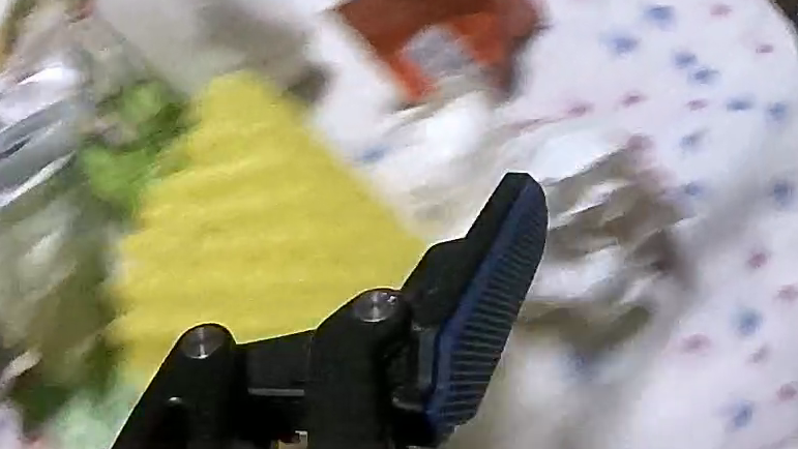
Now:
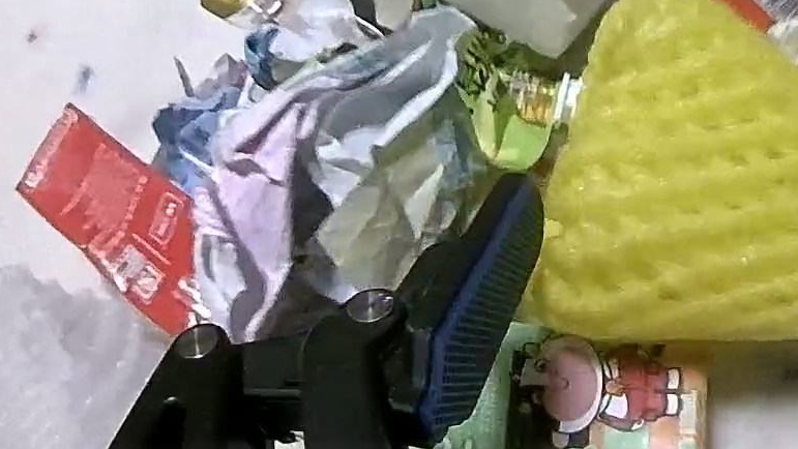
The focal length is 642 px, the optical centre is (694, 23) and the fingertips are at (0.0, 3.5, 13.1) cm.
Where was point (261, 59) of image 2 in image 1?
out of view
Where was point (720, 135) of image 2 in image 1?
[239, 242]
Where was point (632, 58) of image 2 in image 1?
[193, 158]
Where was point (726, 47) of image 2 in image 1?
[273, 153]
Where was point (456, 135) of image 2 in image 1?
[81, 201]
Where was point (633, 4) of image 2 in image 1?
[209, 104]
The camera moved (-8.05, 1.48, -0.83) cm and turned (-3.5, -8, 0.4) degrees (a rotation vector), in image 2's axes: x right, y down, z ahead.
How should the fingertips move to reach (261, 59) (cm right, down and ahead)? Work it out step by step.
Same point in image 1: out of view, so can't triangulate
Depth ≈ 12.7 cm
Right of the camera ≈ -10.3 cm
Down from the camera ≈ 0.9 cm
From the fingertips = (right, down, depth) − fingertips = (-10.3, 0.9, 12.7) − (0.0, 3.5, 13.1) = (-10.3, -2.6, -0.4) cm
Between the fingers? no
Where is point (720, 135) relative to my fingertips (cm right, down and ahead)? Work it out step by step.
Same point in image 1: (239, 242)
Lens distortion: too large to triangulate
Depth ≈ 11.9 cm
Right of the camera = (x − centre x) × depth / focal length = (720 − 694) × 11.9 / 642 = 0.5 cm
Down from the camera = (y − centre y) × depth / focal length = (135 − 23) × 11.9 / 642 = 2.1 cm
From the fingertips = (right, down, depth) − fingertips = (0.5, 2.1, 11.9) − (0.0, 3.5, 13.1) = (0.5, -1.4, -1.2) cm
Between the fingers? maybe
